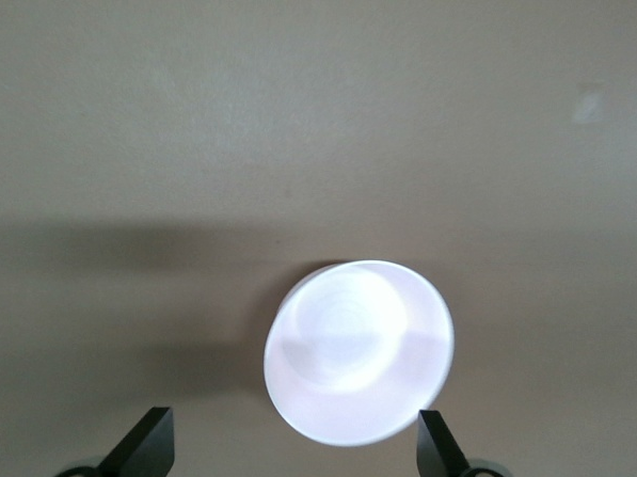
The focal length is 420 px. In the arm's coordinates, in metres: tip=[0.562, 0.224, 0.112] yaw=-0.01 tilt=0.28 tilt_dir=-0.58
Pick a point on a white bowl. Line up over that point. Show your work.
White bowl: pixel (359, 356)
Where the gripper would land: (264, 311)
Error right in the image ≈ 0.066 m
Error up in the image ≈ -0.042 m
Image right, in the arm's axes = (cos(yaw), sin(yaw)) = (cos(-0.01), sin(-0.01)) = (1.000, -0.010)
Image up, in the arm's axes = (-sin(yaw), cos(yaw)) = (0.010, 1.000)
Move = error right × image right + error up × image up = 0.066 × (1.000, -0.010) + (-0.042) × (0.010, 1.000) = (0.066, -0.043) m
New position = tip + move = (0.562, 0.224) + (0.066, -0.043) = (0.628, 0.181) m
Length of the move = √(0.066² + (-0.043)²) = 0.079 m
Lined up before the move (within 0.02 m)? 0.079 ≥ 0.02, so no
